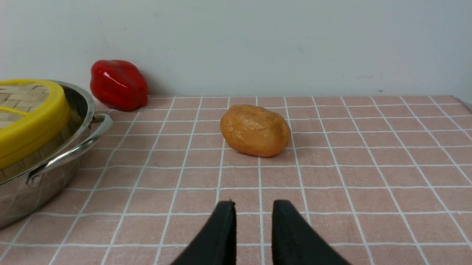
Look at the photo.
For my lab report, what is the width of the brown potato at (255, 130) in cm? Answer in a sentence.
The true width of the brown potato at (255, 130) is 5.7 cm.
How long does the brown potato at (255, 130) measure from end to end in cm? Answer in a sentence.
The overall length of the brown potato at (255, 130) works out to 8.4 cm.
What distance separates the brown potato at (255, 130) from the camera in cm? Answer in a sentence.
From the lens, the brown potato at (255, 130) is about 36.4 cm away.
